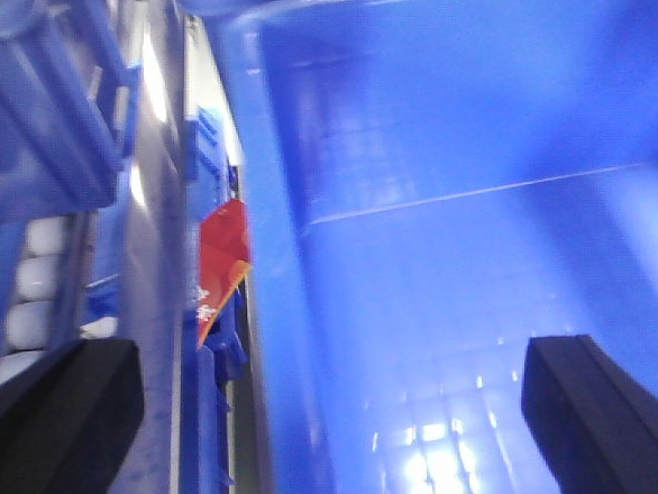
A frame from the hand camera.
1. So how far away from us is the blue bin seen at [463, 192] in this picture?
40.4 cm
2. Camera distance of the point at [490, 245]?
38.9 cm
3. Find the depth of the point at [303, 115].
32.3 cm
